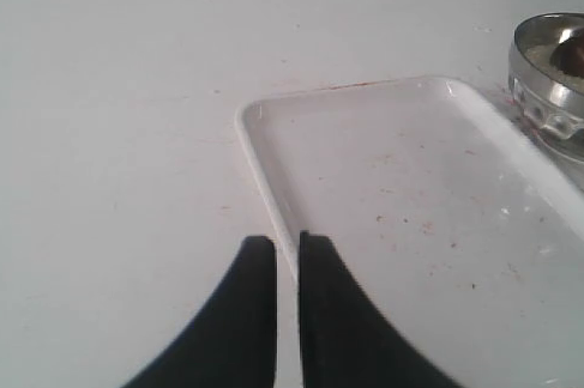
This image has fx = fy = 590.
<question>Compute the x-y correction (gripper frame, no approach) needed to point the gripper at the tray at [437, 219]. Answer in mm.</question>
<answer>The alignment correction needed for the tray at [437, 219] in gripper coordinates is 106 mm to the right and 132 mm down.</answer>
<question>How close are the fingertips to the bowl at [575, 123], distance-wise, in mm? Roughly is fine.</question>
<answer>I'd put it at 379 mm.</answer>
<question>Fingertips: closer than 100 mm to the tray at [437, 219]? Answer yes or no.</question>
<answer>no</answer>
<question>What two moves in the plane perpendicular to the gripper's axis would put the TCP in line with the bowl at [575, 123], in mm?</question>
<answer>Go 213 mm to the right and 82 mm down.</answer>
